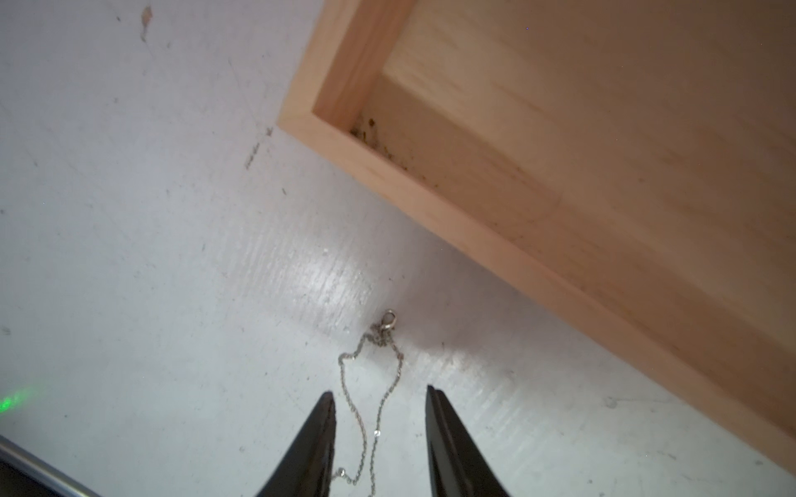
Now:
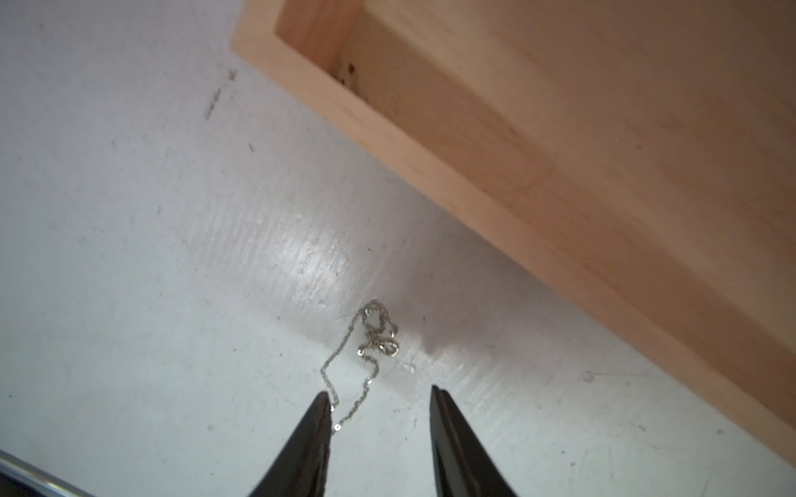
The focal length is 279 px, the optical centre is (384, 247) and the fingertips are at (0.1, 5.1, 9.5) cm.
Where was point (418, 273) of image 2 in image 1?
[436, 300]
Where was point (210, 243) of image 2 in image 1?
[246, 276]
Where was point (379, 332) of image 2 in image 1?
[399, 355]
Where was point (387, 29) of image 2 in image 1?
[402, 89]
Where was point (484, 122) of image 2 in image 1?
[493, 163]
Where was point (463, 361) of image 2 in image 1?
[482, 386]
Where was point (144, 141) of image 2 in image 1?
[194, 189]
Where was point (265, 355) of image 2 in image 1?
[293, 379]
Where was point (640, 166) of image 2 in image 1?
[644, 197]
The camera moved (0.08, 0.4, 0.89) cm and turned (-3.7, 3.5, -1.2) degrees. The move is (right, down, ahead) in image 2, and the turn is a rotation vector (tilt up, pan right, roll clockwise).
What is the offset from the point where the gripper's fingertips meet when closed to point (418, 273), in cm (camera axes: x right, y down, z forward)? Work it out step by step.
Same point in image 1: (436, 300)
Lens distortion: small
Corrected for the turn = (436, 300) rotated by (3.7, -3.5, 1.2) degrees = (417, 282)
Parallax in y = 282 − 273 = 9 px, too small to triangulate
Depth by eye ≈ 10.4 cm
Right of the camera = (x − centre x) × depth / focal length = (418 − 384) × 10.4 / 279 = 1.3 cm
Down from the camera = (y − centre y) × depth / focal length = (273 − 247) × 10.4 / 279 = 1.0 cm
Offset = (right, down, depth) − fingertips = (1.3, 1.0, 10.4) − (0.1, 5.1, 9.5) = (1.2, -4.1, 0.9) cm
Between the fingers? no
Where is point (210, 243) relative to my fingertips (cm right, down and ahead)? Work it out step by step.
Same point in image 1: (246, 276)
Lens distortion: small, but non-square pixels can throw off triangulation
Depth by eye ≈ 10.8 cm
Right of the camera = (x − centre x) × depth / focal length = (210 − 384) × 10.8 / 279 = -6.7 cm
Down from the camera = (y − centre y) × depth / focal length = (243 − 247) × 10.8 / 279 = -0.2 cm
Offset = (right, down, depth) − fingertips = (-6.7, -0.2, 10.8) − (0.1, 5.1, 9.5) = (-6.8, -5.3, 1.3) cm
Between the fingers? no
